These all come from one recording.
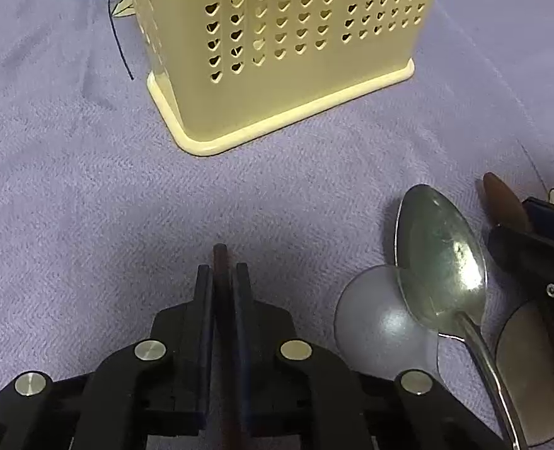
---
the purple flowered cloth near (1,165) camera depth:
5.7 inches
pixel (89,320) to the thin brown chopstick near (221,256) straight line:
2.1 inches
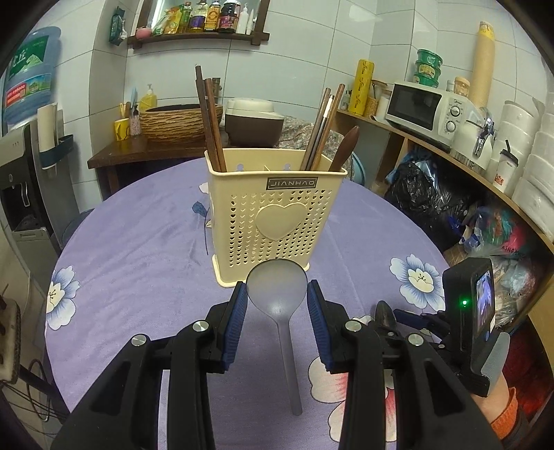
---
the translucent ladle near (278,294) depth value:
5.1 inches
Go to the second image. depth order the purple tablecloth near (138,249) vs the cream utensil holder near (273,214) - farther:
the purple tablecloth
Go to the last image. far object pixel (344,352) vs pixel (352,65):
pixel (352,65)
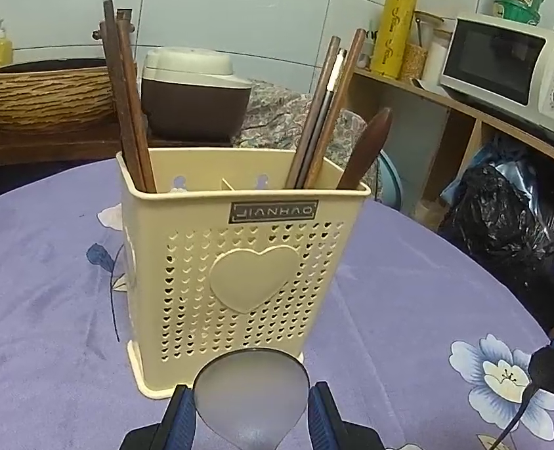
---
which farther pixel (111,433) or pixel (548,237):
pixel (548,237)
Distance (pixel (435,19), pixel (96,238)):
46.7 inches
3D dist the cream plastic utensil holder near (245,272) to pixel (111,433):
5.4 inches
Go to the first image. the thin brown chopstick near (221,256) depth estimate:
5.3 inches
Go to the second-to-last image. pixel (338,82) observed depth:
42.3 inches
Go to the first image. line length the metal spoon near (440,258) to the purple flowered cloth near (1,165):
7.4 inches
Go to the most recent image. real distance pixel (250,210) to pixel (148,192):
2.7 inches
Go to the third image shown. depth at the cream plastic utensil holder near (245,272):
9.0 inches
